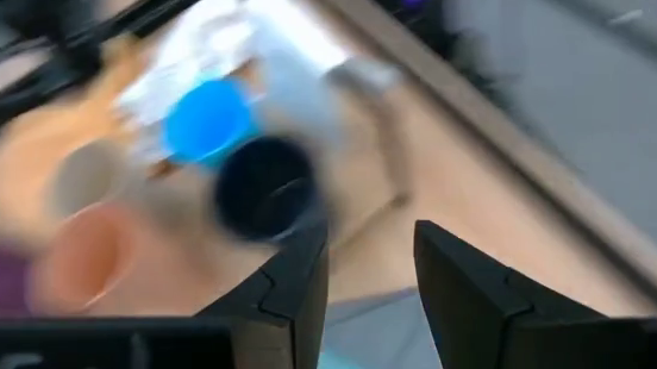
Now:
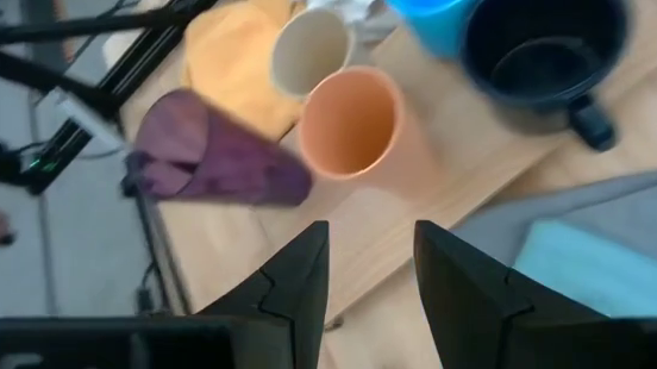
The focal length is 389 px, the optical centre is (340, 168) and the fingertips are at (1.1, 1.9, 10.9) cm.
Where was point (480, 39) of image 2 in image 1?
[230, 190]
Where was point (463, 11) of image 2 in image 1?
[218, 162]
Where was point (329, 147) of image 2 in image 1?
[71, 275]
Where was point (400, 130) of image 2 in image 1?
[133, 264]
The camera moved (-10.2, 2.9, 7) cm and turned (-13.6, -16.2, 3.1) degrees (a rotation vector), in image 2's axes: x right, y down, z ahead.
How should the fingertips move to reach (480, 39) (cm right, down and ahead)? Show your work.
Match in image 1: (230, 190)
Lens distortion: small
With the camera's turn undone = (230, 190) rotated by (13.6, 16.2, -3.1) degrees = (341, 100)
Disparity in x = 341 - 480 = -139 px
Pixels from centre = 341 - 340 = 1 px
Depth = (focal length · move right - pixels from centre · move ahead) / disparity = (389 · (-10.2) - 1 · 7) / (-139) = (-3967.8 - 7) / (-139) = -3974.8 / (-139) = 28.6 cm
Right of the camera ≈ 10.4 cm
Down from the camera ≈ -9.6 cm
Offset = (right, down, depth) - fingertips = (10.4, -9.6, 28.6) - (1.1, 1.9, 10.9) = (9.3, -11.5, 17.7) cm
Would the fingertips close on that exact spot? no
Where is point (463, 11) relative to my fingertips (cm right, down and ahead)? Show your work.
Match in image 1: (218, 162)
Lens distortion: small
With the camera's turn undone = (218, 162) rotated by (13.6, 16.2, -3.1) degrees = (328, 73)
Disparity in x = 328 - 463 = -135 px
Pixels from centre = 328 - 340 = -12 px
Depth = (focal length · move right - pixels from centre · move ahead) / disparity = (389 · (-10.2) - (-12) · 7) / (-135) = (-3967.8 - (-84)) / (-135) = -3883.8 / (-135) = 28.8 cm
Right of the camera ≈ 9.2 cm
Down from the camera ≈ -11.8 cm
Offset = (right, down, depth) - fingertips = (9.2, -11.8, 28.8) - (1.1, 1.9, 10.9) = (8.1, -13.7, 17.9) cm
Would the fingertips close on that exact spot? no
